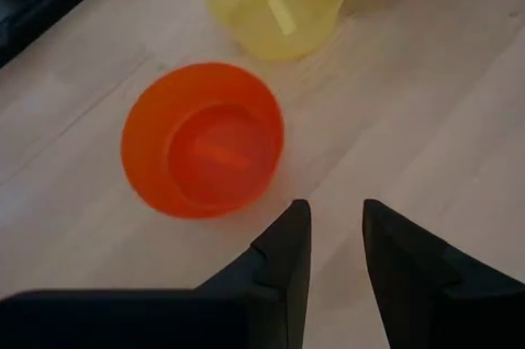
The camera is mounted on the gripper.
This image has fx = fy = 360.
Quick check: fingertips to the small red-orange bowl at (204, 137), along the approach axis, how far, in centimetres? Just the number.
19.1

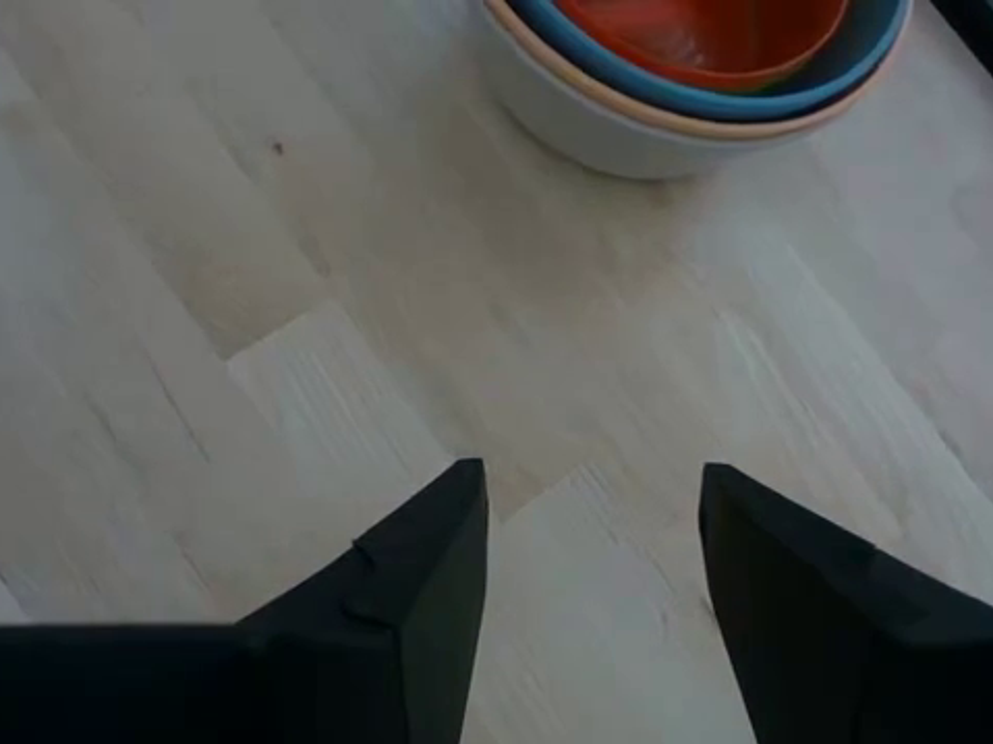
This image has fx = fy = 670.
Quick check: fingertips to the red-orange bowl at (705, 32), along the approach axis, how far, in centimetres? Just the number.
22.3

